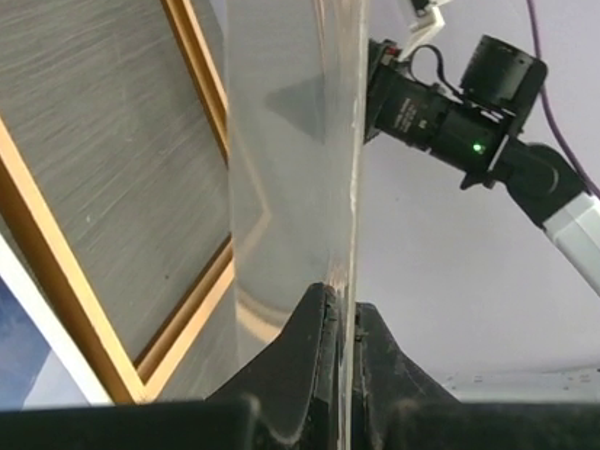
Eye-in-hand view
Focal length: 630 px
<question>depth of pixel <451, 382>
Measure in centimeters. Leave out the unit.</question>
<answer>99.0</answer>
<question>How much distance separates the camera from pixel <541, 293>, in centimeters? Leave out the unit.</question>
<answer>89.7</answer>
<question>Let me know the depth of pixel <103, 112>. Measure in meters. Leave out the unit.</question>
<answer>0.515</answer>
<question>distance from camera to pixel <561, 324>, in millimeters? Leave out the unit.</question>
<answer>914</answer>
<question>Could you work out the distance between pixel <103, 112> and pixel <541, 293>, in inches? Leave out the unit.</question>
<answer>26.3</answer>
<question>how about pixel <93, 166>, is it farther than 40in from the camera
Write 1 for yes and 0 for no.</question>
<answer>0</answer>
